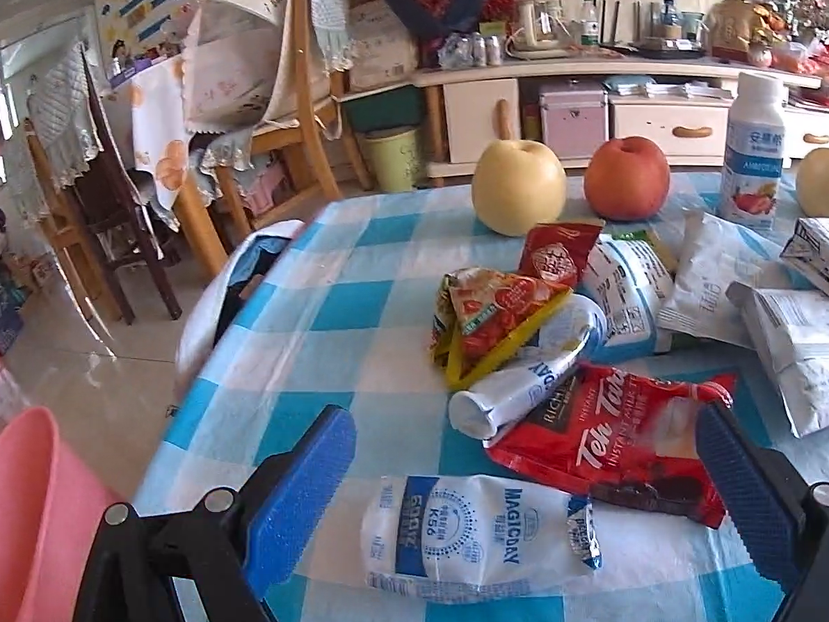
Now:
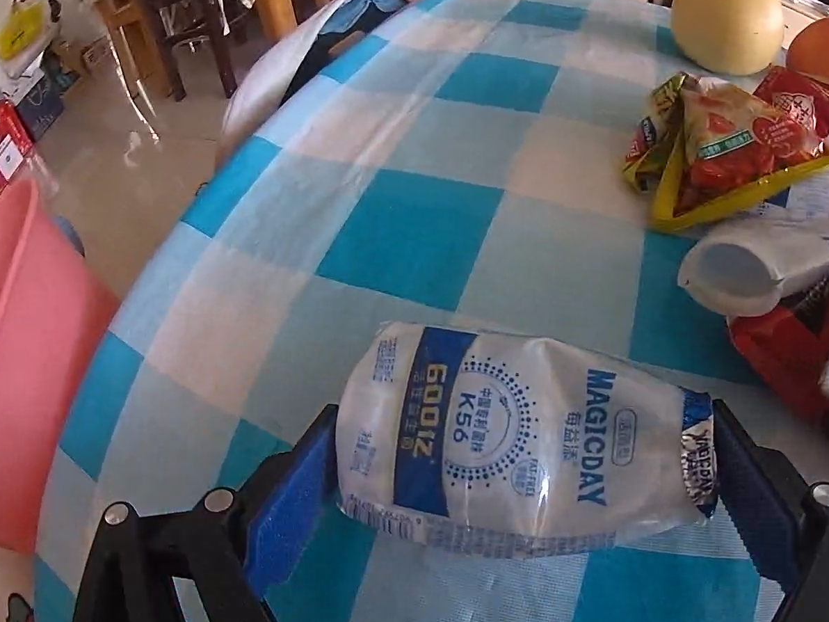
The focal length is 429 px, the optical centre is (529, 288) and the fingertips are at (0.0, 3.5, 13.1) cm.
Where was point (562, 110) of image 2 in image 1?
[394, 318]
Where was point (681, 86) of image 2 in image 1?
[448, 285]
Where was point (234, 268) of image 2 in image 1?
[205, 468]
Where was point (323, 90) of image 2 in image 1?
[238, 335]
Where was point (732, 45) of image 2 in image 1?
[520, 212]
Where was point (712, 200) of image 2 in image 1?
[480, 361]
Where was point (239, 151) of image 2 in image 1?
[191, 388]
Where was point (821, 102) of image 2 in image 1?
[569, 244]
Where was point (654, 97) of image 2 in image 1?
[437, 298]
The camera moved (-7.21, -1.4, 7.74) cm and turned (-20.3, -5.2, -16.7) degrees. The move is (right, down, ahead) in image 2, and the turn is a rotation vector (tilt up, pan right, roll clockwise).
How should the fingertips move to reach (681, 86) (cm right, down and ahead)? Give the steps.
Same point in image 1: (448, 285)
Lens distortion: too large to triangulate
Depth ≈ 15.3 cm
Right of the camera ≈ 6.2 cm
Down from the camera ≈ -8.2 cm
From the fingertips = (right, down, depth) − fingertips = (6.2, -8.2, 15.3) − (0.0, 3.5, 13.1) = (6.2, -11.7, 2.2) cm
Between the fingers? no
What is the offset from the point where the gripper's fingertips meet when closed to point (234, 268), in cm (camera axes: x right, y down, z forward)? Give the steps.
Same point in image 1: (205, 468)
Lens distortion: too large to triangulate
Depth ≈ 13.8 cm
Right of the camera ≈ -11.5 cm
Down from the camera ≈ -0.8 cm
From the fingertips = (right, down, depth) − fingertips = (-11.5, -0.8, 13.8) − (0.0, 3.5, 13.1) = (-11.5, -4.3, 0.7) cm
Between the fingers? no
